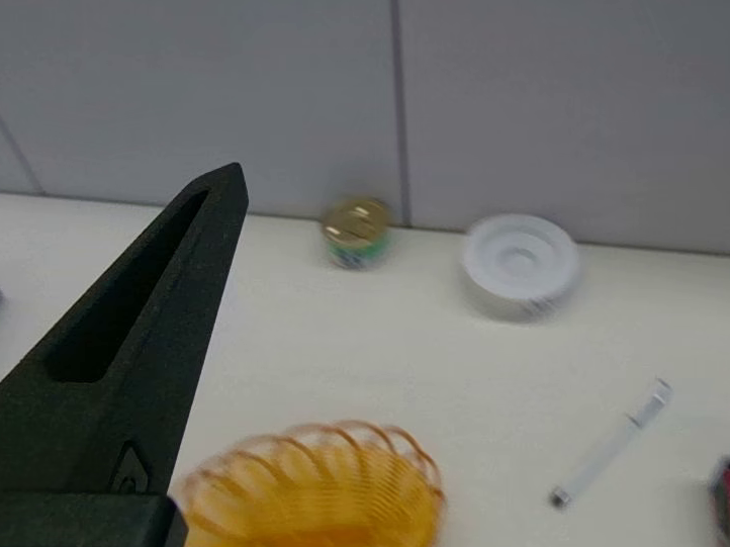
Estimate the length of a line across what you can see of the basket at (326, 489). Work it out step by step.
Actual size ≈ 17.5 cm
Edge pixels: (182, 486), (440, 489)
Size in the image = √((440 − 182)² + (489 − 486)²) = 258 px
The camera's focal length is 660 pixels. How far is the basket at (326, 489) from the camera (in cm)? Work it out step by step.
Distance = focal length × actual size ÷ size in the image = 660 × 17.5 ÷ 258 = 44.8 cm
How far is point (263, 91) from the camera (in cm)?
56.5
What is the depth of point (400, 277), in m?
0.623
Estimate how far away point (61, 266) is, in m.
0.636
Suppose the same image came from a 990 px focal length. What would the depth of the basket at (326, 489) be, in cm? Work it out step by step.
Distance = focal length × actual size ÷ size in the image = 990 × 17.5 ÷ 258 = 67.2 cm
